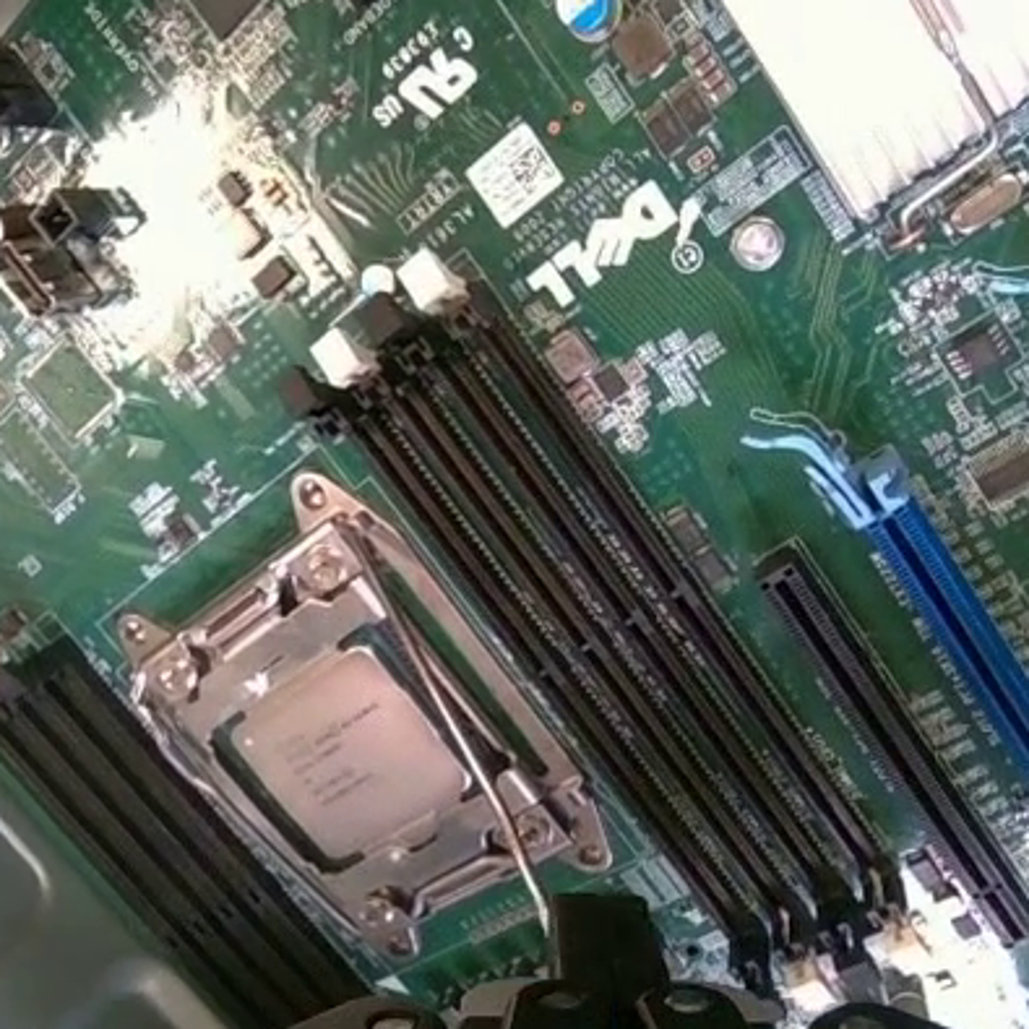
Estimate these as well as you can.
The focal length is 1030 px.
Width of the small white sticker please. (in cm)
1.2 cm
